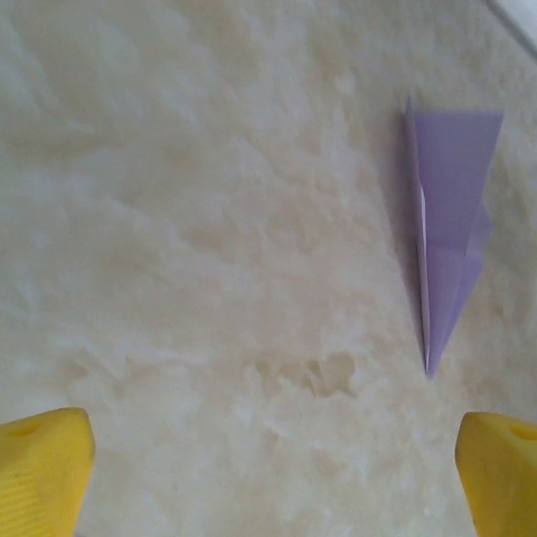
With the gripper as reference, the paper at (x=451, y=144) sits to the right.
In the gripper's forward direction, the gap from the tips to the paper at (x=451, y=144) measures 26.3 cm.
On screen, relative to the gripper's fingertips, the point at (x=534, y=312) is higher.
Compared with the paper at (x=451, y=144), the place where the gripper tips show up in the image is lower.
